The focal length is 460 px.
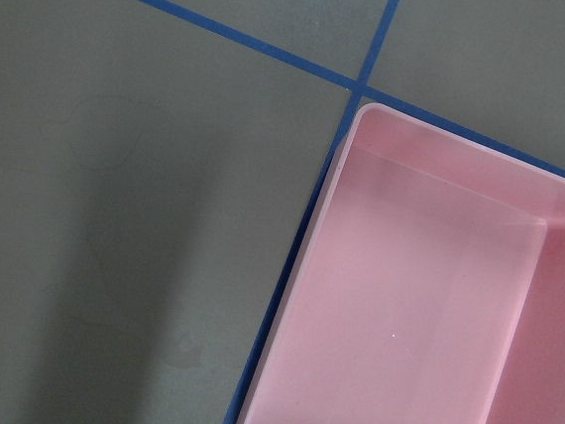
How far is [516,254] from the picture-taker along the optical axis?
0.429 m

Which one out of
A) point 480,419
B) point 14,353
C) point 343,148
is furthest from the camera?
point 480,419

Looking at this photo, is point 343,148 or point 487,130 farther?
point 487,130

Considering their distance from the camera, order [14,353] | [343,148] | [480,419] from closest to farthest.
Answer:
1. [343,148]
2. [14,353]
3. [480,419]

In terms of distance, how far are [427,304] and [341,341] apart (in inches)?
3.41

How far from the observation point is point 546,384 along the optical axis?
1.213ft

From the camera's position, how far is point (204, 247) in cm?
40.2

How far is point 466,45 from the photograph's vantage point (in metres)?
0.424

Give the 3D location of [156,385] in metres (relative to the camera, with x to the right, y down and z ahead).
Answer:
(-0.108, 0.148, 0.399)

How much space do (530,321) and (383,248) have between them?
147 mm

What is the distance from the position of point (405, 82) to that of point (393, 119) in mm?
83

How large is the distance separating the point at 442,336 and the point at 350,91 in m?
0.240

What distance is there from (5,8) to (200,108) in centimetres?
18.0

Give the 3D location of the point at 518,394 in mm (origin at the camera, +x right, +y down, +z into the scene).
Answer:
(204, 158, 393)

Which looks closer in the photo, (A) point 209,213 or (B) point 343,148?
(B) point 343,148

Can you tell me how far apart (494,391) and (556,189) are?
19.3cm

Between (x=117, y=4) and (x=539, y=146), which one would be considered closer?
(x=117, y=4)

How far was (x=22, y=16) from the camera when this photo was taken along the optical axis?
0.386 m

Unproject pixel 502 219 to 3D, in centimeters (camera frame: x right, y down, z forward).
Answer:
(20.7, 0.7, 42.7)

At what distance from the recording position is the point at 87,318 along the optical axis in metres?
0.393

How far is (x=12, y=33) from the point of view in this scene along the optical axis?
38.6cm

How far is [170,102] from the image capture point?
1.306 feet

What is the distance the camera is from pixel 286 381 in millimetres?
408
